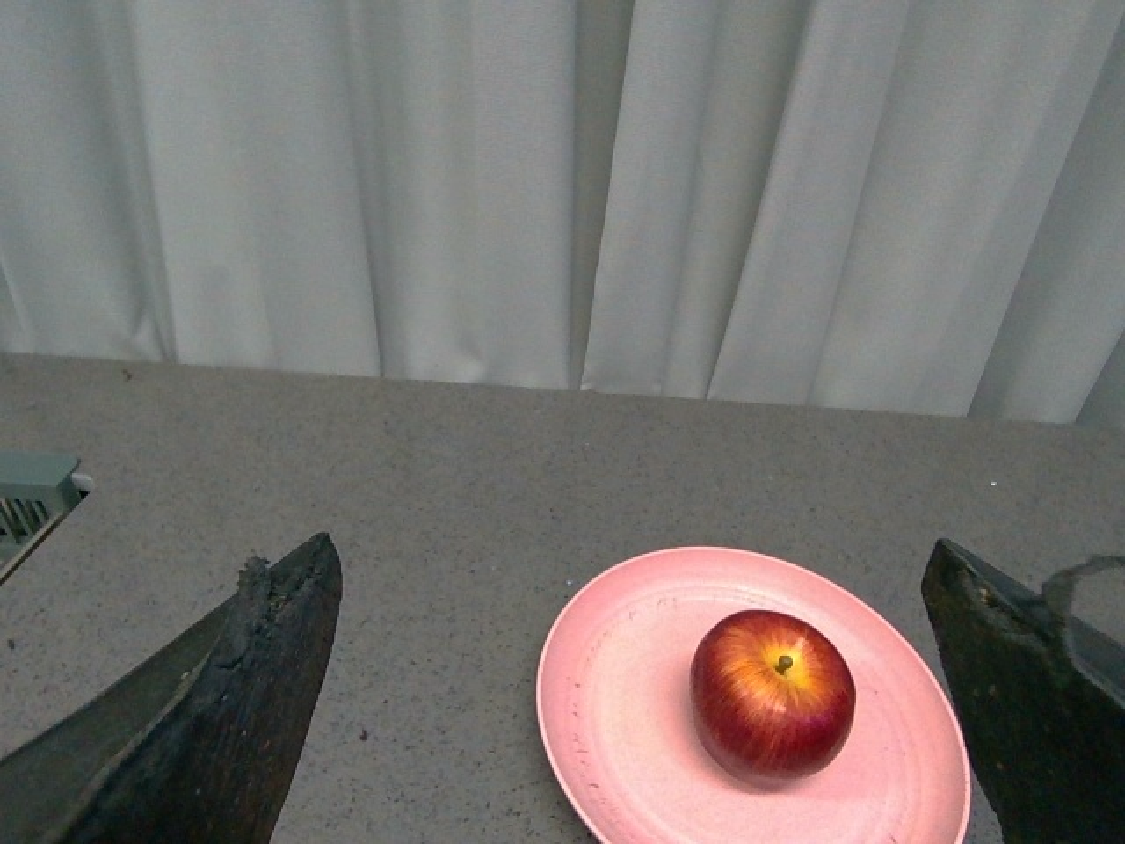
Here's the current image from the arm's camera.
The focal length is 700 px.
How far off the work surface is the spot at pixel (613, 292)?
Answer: Around 110 millimeters
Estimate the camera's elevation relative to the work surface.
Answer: Around 350 millimeters
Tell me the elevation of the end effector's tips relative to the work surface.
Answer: Around 279 millimeters
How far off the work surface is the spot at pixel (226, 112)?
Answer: Around 237 millimeters
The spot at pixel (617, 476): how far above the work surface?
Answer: Around 0 millimeters
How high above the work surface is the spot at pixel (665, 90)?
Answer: Around 279 millimeters
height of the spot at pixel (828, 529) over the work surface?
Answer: Around 0 millimeters
